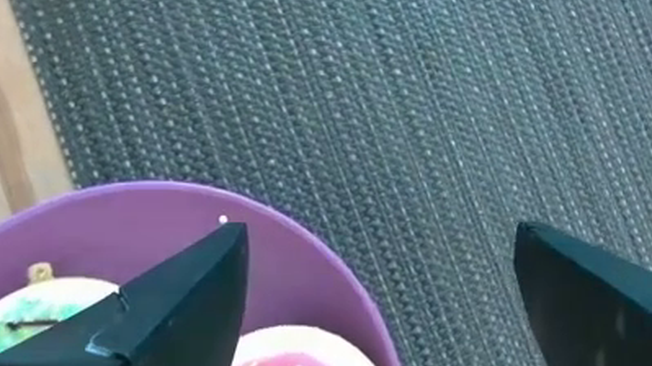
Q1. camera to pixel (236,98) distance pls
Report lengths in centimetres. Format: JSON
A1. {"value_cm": 24.1}

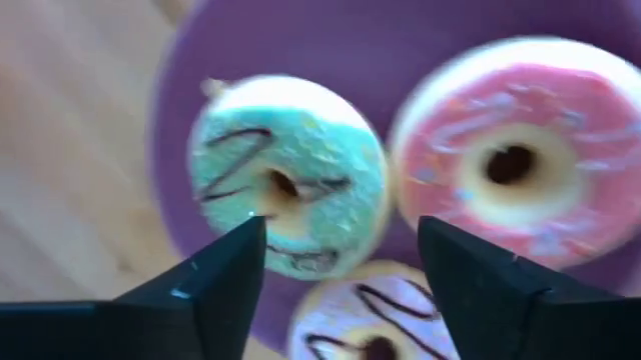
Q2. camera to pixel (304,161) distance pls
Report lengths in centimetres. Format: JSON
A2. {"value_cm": 10.9}

